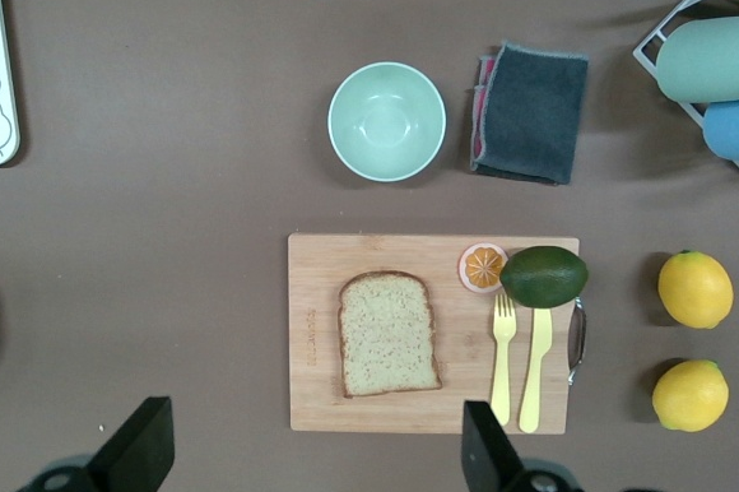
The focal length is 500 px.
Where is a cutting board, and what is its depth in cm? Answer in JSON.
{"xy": [324, 261], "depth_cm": 56.7}
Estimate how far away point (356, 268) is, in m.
0.57
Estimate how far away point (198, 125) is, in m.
0.56
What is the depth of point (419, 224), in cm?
57.1
